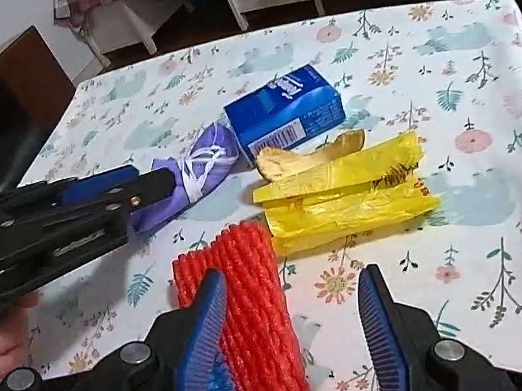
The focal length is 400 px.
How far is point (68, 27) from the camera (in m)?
1.680
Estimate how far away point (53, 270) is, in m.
0.141
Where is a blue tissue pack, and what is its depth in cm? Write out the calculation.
Location: (296, 108)
Endpoints: (237, 136), (333, 88)
Size in pixels = √((333 - 237)² + (136 - 88)²) = 107 px
Physical size ≈ 7.1 cm
Depth = focal length · physical size / size in pixels = 400 · 7.1 / 107 = 26.5 cm
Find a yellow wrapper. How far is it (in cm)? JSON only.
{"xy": [386, 163], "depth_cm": 20.5}
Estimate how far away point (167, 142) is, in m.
0.331
